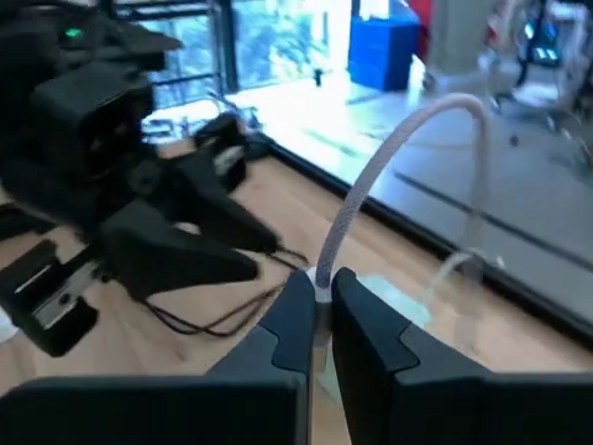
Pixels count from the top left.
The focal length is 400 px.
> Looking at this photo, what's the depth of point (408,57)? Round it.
It's 4.1 m away.
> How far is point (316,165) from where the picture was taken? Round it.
Close to 0.7 m.
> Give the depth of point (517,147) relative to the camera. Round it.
About 3.0 m.
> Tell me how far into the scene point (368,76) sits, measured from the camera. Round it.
4.2 m, roughly.
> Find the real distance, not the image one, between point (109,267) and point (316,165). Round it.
Estimated: 0.5 m.
